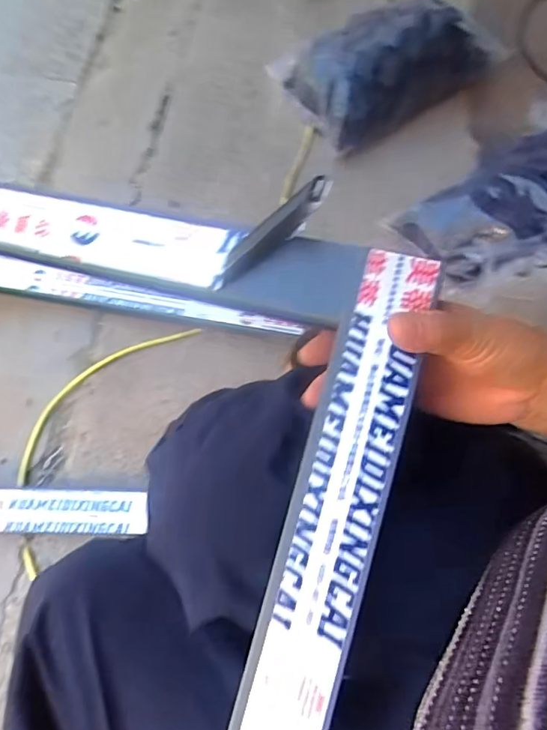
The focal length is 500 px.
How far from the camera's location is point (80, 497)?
69.5cm

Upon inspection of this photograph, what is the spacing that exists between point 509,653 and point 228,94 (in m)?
1.033

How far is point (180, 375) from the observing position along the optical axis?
784 millimetres

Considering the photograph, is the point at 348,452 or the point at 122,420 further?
the point at 122,420

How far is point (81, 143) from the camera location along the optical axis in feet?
3.421

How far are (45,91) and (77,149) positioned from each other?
198 millimetres

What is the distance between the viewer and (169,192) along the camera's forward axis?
36.96 inches

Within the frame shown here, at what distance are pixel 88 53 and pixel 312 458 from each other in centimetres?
127.6

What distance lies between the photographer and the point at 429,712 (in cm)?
21.9

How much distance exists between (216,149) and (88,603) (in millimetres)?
832

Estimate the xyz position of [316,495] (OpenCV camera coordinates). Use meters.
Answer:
(0.024, 0.072, 0.281)

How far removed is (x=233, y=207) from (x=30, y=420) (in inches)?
20.35

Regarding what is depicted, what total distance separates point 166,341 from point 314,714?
0.604 m

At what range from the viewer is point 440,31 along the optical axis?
92.6 cm

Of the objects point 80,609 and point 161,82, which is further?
point 161,82

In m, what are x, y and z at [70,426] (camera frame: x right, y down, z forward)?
(-0.312, 0.094, 0.770)

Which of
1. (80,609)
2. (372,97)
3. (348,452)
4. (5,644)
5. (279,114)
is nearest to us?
(348,452)

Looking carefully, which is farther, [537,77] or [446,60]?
[537,77]

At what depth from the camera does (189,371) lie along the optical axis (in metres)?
0.785

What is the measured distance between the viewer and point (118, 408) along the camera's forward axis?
2.524ft

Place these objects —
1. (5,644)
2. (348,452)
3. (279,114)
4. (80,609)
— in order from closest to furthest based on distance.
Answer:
1. (348,452)
2. (80,609)
3. (5,644)
4. (279,114)

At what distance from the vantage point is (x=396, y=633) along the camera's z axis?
0.331 meters

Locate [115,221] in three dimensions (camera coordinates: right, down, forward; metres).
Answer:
(-0.107, -0.097, 0.337)
